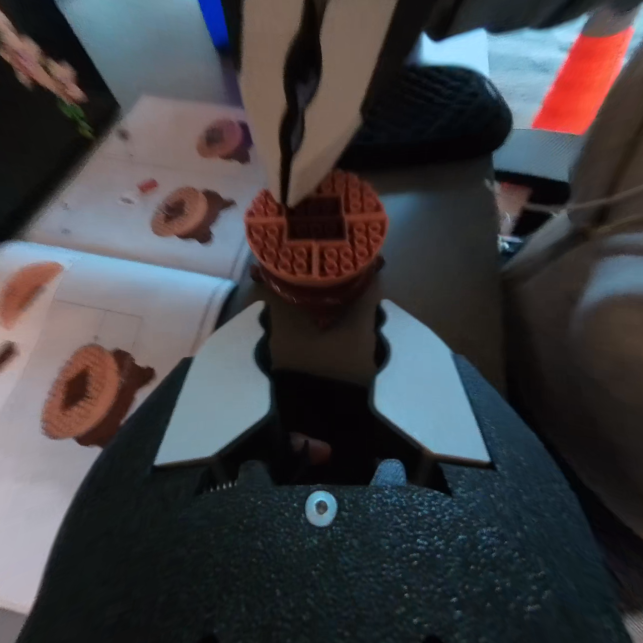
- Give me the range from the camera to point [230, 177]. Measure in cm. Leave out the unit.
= 24.3
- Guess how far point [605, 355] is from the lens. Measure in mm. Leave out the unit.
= 134
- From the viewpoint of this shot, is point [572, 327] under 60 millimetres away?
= nope
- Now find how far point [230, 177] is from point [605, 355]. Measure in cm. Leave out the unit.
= 28.9
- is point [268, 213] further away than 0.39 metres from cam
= nope
